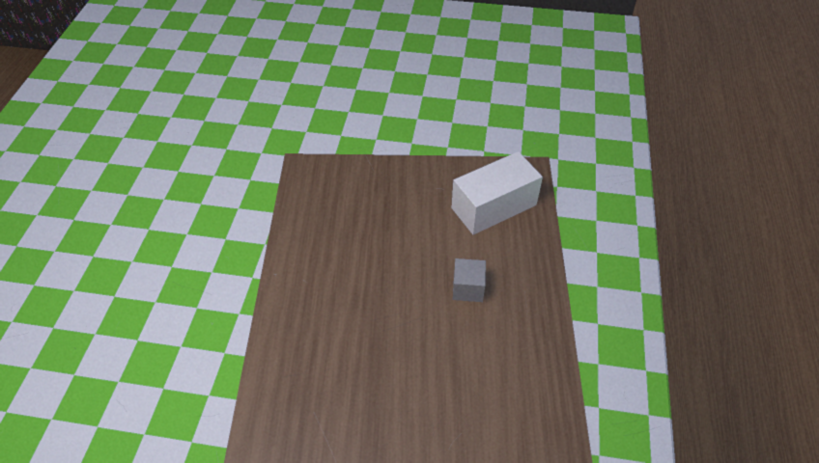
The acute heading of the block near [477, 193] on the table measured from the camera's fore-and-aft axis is 61°.
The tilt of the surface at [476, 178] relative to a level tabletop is 0°.
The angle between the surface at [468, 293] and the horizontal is 90°.
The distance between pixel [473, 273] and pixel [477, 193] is 3.0 inches.
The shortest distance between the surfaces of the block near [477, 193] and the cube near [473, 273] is 1.8 inches.
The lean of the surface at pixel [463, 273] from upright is 90°.
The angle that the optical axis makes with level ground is 52°.
